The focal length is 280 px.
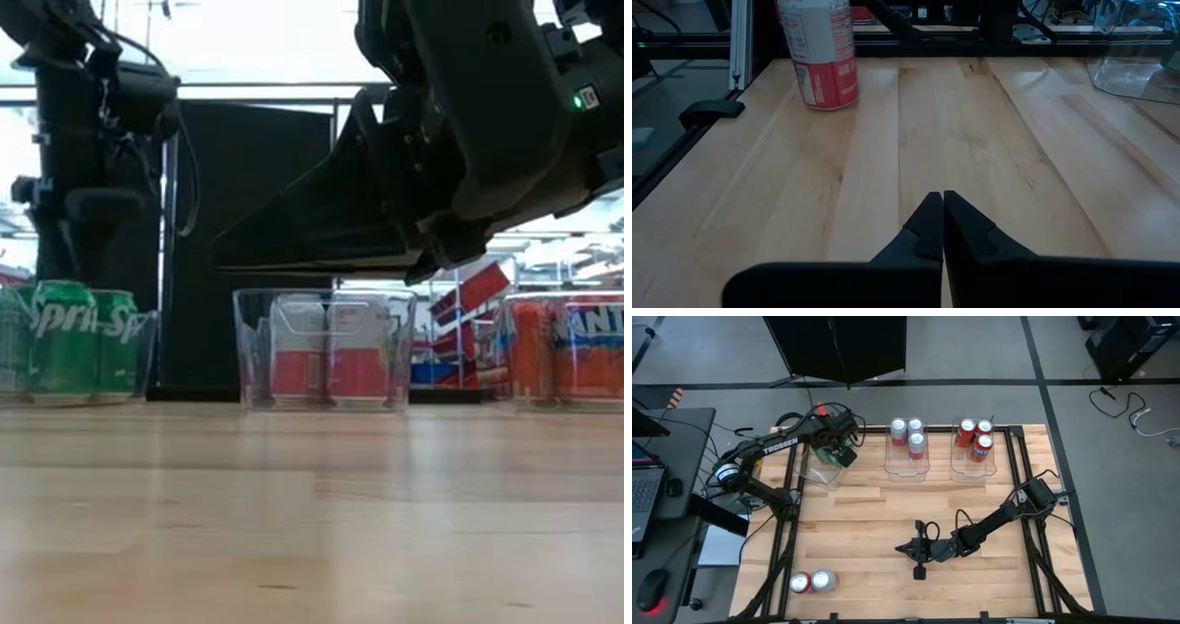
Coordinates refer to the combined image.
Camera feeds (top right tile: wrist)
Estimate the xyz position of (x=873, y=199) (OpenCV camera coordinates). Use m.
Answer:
(-0.026, 0.034, 0.215)

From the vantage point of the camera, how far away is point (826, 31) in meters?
0.26

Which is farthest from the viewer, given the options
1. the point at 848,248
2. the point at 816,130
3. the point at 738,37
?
the point at 738,37

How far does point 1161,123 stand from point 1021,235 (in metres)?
0.24

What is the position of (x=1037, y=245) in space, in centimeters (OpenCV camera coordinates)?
(8.7, 5.9, 18.5)

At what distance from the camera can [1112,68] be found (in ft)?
1.23

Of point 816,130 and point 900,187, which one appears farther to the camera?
point 816,130

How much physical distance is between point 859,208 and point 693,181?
14.5 cm

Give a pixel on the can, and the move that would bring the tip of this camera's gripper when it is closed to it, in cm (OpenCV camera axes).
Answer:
(818, 51), offset (-9.5, -11.8, 15.7)

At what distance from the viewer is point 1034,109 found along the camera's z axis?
32.2 cm

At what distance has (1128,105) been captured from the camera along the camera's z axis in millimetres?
330

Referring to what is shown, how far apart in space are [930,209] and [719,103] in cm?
32.2

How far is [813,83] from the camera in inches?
11.41

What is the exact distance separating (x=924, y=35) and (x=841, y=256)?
375 millimetres

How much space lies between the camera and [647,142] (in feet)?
0.89

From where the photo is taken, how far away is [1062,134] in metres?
0.28

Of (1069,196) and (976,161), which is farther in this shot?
(976,161)

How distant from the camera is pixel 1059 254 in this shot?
0.18 meters
